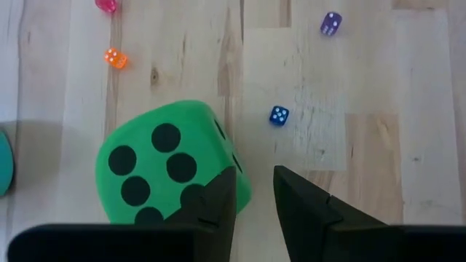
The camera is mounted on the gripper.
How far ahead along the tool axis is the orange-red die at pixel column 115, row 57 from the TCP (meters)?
0.130 m

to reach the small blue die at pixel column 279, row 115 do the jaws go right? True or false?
True

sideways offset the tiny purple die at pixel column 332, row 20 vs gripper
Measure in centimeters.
7.1 cm right

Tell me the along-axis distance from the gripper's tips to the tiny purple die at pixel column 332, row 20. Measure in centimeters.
12.1 cm

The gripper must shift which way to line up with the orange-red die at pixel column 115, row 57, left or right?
Left

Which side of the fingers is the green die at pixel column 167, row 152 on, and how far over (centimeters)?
4.8 cm left

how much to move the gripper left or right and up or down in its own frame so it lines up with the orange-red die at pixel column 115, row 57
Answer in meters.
0.121 m left, then 0.047 m up

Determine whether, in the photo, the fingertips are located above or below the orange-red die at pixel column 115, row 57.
Below

